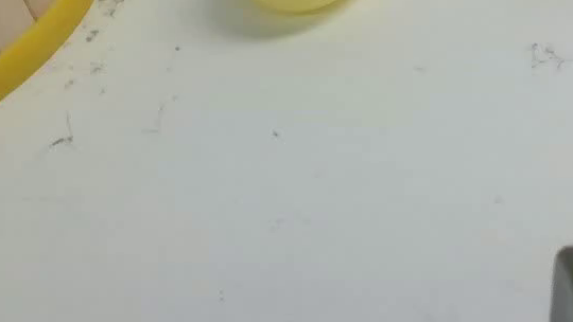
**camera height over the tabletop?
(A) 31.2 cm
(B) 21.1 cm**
(B) 21.1 cm

